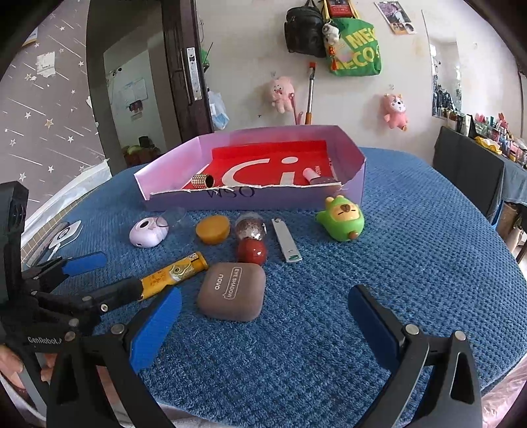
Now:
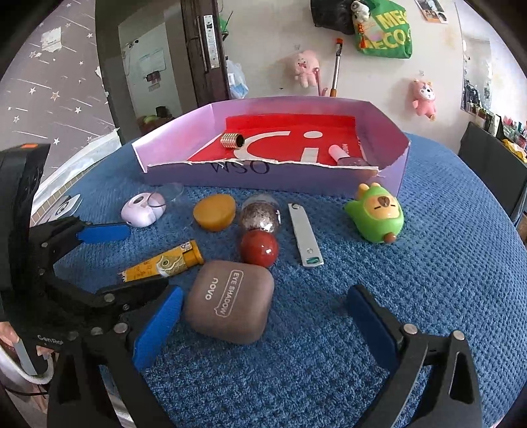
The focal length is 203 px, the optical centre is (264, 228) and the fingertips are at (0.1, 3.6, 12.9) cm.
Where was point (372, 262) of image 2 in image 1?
[341, 255]
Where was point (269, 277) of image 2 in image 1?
[262, 271]
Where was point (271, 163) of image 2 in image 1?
[256, 187]
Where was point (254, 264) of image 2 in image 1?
[249, 262]
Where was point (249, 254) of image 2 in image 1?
[244, 256]
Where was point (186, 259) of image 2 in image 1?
[194, 265]
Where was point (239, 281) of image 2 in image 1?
[239, 274]
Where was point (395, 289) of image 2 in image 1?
[362, 273]
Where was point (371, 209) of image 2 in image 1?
[335, 215]
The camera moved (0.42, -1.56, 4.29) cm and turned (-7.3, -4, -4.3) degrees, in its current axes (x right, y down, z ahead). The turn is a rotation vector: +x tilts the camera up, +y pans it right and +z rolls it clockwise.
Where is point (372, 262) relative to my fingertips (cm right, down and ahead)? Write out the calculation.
In image 1: (341, 255)
Lens distortion: noticeable, but triangulation still works here
With the camera's turn undone = (341, 255) rotated by (7.3, 4, 4.3) degrees = (355, 236)
Shift in y = 236 - 262 = -26 px
Pixels from centre = 236 - 228 = 8 px
Depth = (focal length * move down - pixels from centre * move ahead) / shift = (203 * (-1.56) - 8 * 4.29) / (-26) = (-316.68 - 34.32) / (-26) = -351 / (-26) = 13.5 cm
Right of the camera ≈ 8.1 cm
Down from the camera ≈ 2.5 cm
From the fingertips = (right, down, depth) - fingertips = (8.1, 2.5, 13.5) - (0.1, 3.6, 12.9) = (8.0, -1.1, 0.6) cm
Between the fingers? no
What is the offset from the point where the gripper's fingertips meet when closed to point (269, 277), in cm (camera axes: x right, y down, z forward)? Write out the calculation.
In image 1: (262, 271)
Lens distortion: small
With the camera's turn undone = (262, 271) rotated by (7.3, 4, 4.3) degrees = (274, 245)
Shift in y = 245 - 277 = -32 px
Pixels from centre = 245 - 228 = 17 px
Depth = (focal length * move down - pixels from centre * move ahead) / shift = (203 * (-1.56) - 17 * 4.29) / (-32) = (-316.68 - 72.93) / (-32) = -389.61 / (-32) = 12.2 cm
Right of the camera = (x - centre x) * depth / focal length = (269 - 264) * 12.2 / 203 = 0.3 cm
Down from the camera = (y - centre y) * depth / focal length = (277 - 228) * 12.2 / 203 = 2.9 cm
From the fingertips = (right, down, depth) - fingertips = (0.3, 2.9, 12.2) - (0.1, 3.6, 12.9) = (0.2, -0.7, -0.7) cm
Between the fingers? yes
